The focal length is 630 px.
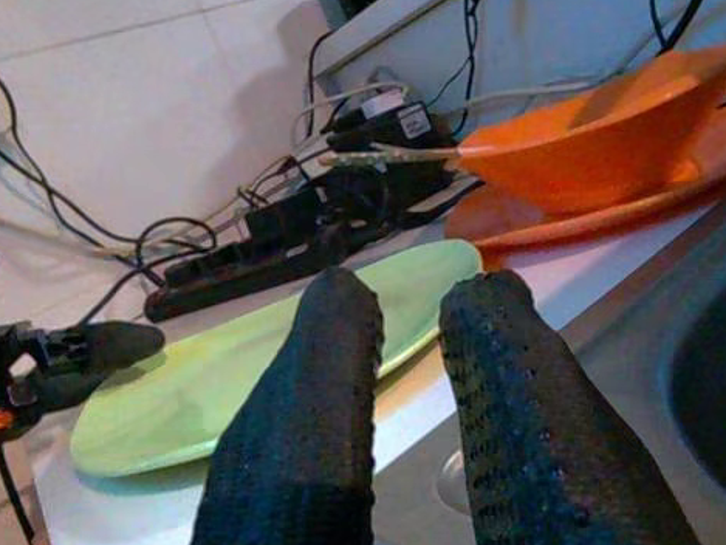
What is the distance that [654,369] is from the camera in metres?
0.196

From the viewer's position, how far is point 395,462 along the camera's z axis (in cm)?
19.3

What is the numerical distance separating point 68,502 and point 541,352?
0.289m

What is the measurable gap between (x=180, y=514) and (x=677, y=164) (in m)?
0.316

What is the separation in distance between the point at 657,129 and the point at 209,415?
0.273 m

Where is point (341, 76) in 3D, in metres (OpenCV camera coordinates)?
(-0.033, -0.294, 0.918)

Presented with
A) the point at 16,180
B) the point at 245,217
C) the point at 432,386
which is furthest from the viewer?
the point at 16,180

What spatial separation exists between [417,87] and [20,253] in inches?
20.88

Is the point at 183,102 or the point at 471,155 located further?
the point at 183,102

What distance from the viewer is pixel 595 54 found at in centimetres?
56.3

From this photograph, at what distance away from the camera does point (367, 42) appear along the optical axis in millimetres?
812

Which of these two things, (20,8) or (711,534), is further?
(20,8)

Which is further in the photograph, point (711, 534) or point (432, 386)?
point (432, 386)

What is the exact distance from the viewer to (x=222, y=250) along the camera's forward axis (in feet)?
2.151

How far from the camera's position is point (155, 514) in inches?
9.64

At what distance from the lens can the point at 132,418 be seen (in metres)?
0.342

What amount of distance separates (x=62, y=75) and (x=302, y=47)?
0.346 m

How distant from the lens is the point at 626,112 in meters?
0.307

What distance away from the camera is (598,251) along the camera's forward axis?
1.040 ft

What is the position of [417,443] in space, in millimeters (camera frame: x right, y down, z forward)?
(17, 54, 199)

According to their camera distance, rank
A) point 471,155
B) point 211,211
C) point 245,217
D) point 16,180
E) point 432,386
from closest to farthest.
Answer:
point 432,386 → point 471,155 → point 245,217 → point 16,180 → point 211,211

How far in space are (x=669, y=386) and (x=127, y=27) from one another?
0.831 metres

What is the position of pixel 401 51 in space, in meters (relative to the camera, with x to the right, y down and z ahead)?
(0.049, -0.284, 0.784)
